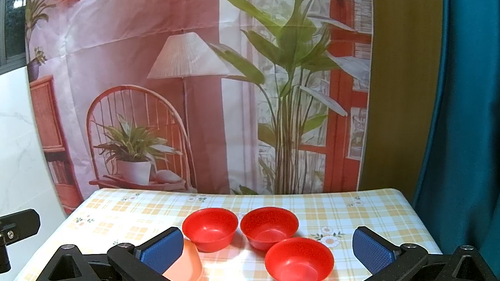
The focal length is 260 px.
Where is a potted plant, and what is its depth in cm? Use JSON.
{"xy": [135, 149], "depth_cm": 77.6}
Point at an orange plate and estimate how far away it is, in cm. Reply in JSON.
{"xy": [185, 272], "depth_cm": 46.0}
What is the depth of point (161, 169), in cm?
80.3
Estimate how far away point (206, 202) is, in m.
0.687
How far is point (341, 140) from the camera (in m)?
0.706
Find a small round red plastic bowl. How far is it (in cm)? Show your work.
Location: (298, 262)
Edge pixels: (264, 263), (334, 263)
Size in pixels = 334 - 264 = 70 px
Physical size ≈ 11.9 cm
Depth = focal length × physical size / size in pixels = 260 × 11.9 / 70 = 44.2 cm
